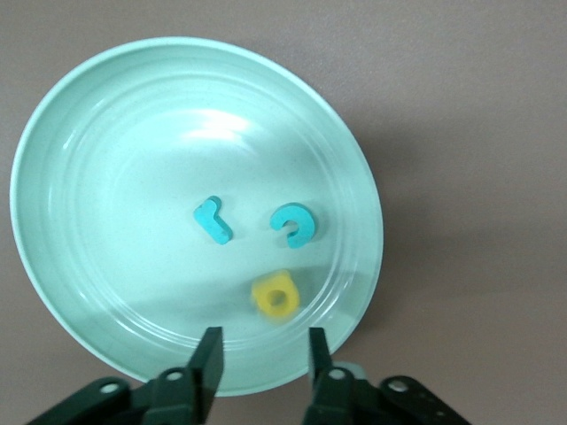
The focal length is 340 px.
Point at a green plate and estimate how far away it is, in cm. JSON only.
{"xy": [80, 133], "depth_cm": 17.7}
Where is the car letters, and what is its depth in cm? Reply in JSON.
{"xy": [286, 220], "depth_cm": 18.6}
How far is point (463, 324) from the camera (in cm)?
20.8
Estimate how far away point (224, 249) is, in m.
0.197
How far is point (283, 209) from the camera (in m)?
0.184
